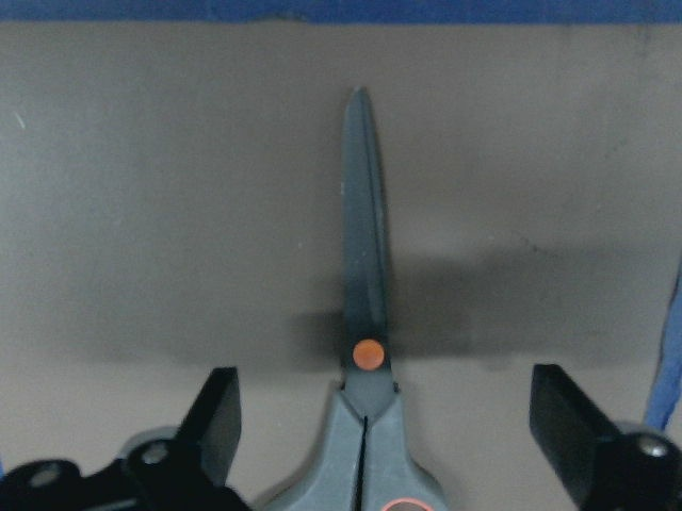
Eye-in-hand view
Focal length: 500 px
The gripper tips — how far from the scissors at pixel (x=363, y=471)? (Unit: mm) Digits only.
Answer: 37
